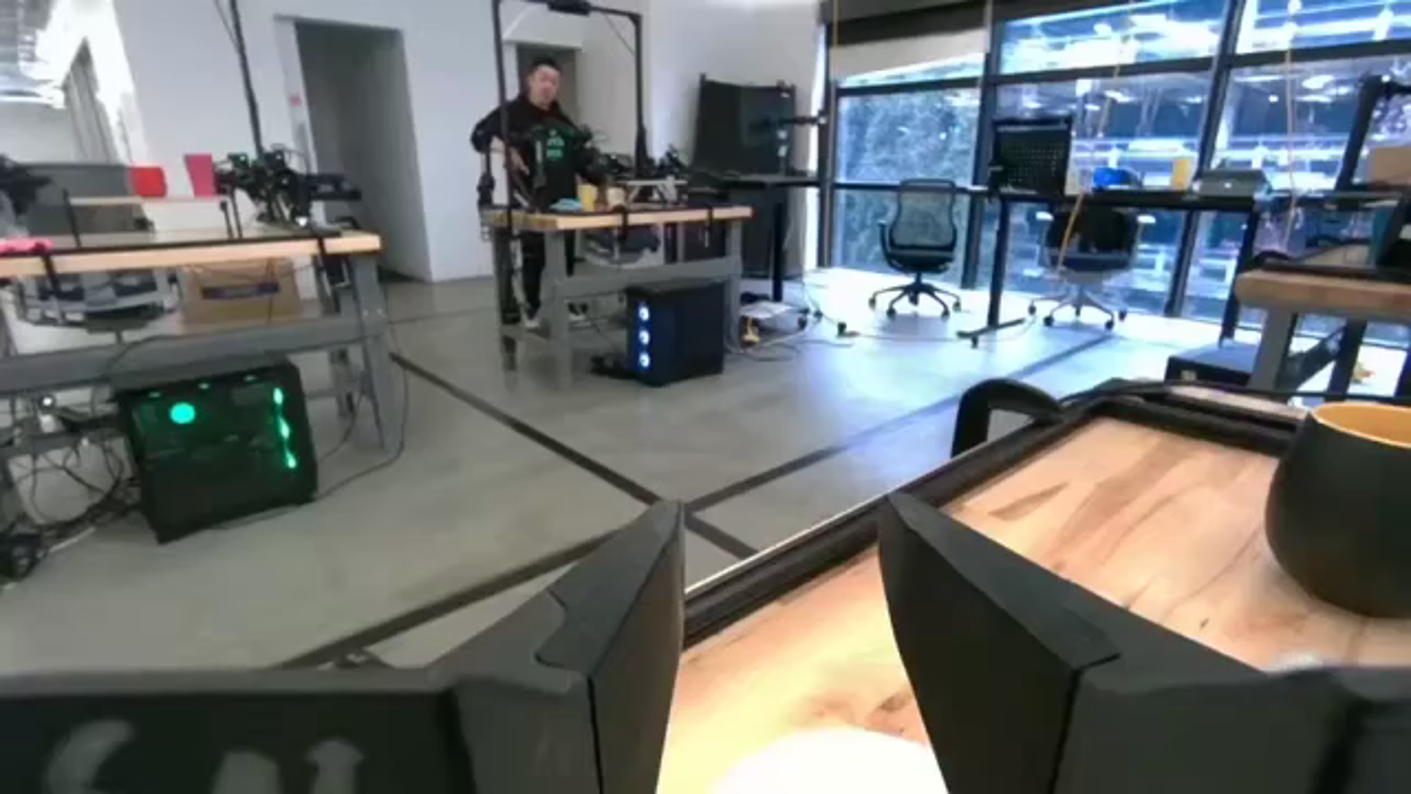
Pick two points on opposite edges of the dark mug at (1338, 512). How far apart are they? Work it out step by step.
Real size ≈ 12.4 cm
Opposite edges: (1338, 402), (1338, 607)
Apparent size = 607 - 402 = 205 px
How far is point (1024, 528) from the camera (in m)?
0.513
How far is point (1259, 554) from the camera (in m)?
0.475
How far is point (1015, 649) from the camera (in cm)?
6.7
